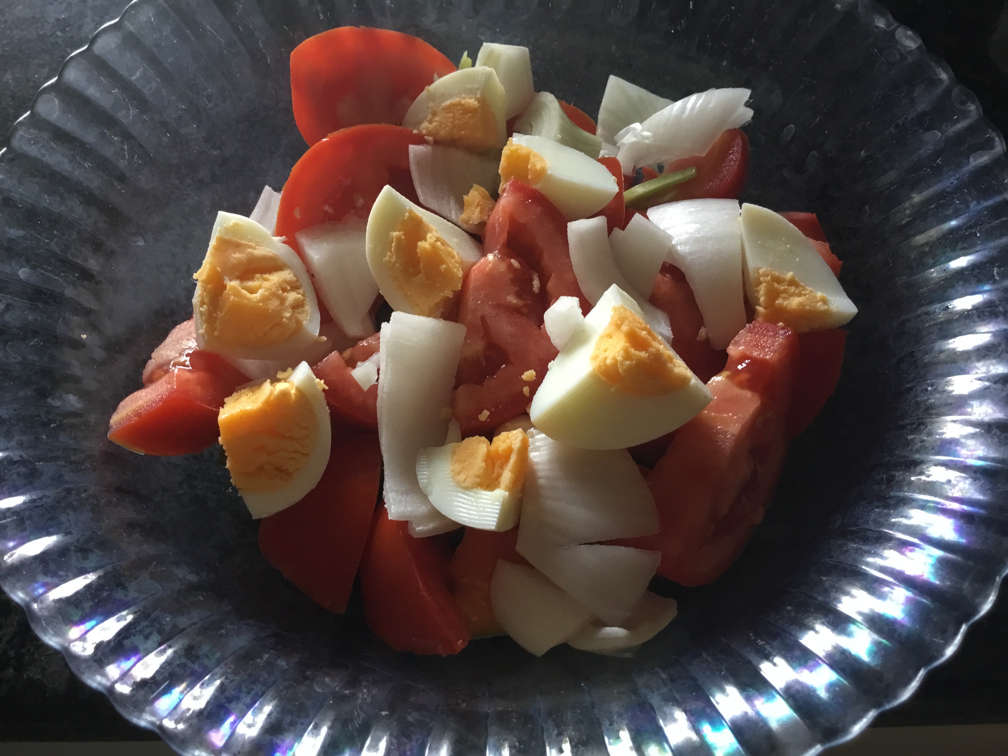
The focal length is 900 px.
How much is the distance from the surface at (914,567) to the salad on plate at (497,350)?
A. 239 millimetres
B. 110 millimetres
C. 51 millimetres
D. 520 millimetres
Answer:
B.
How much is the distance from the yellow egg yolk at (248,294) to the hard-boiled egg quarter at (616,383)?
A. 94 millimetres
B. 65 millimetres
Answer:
A.
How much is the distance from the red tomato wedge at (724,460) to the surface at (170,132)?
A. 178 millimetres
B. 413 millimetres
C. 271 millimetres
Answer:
A.
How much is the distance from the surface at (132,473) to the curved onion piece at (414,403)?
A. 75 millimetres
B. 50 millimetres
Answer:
A.
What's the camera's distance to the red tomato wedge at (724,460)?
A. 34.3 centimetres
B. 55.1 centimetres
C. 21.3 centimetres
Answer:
C.
